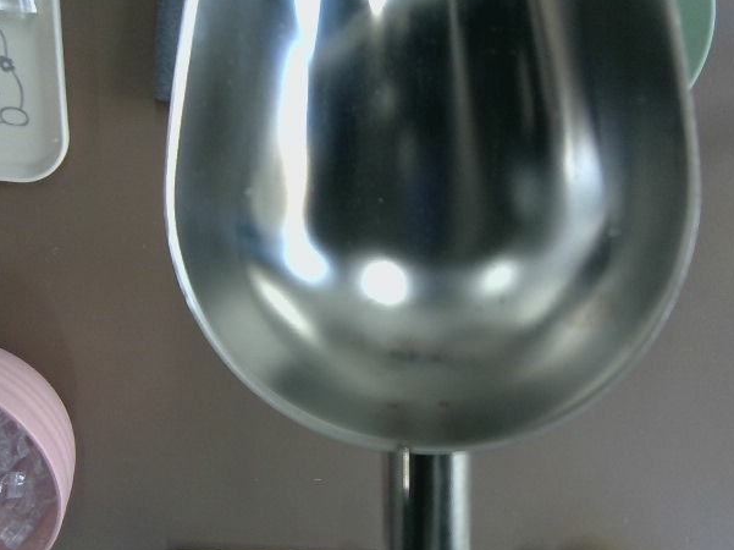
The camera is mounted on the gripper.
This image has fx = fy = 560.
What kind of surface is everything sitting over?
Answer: A plain, brownish flat surface.
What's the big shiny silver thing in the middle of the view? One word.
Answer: Scoop
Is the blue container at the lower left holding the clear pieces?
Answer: It's pink, not blue.
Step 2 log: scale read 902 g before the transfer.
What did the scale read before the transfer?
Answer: 902 g
Tell me how far into the scene point (209, 390) sits, measured from the camera. (in centimeters) Roughly is fine.
Answer: 47
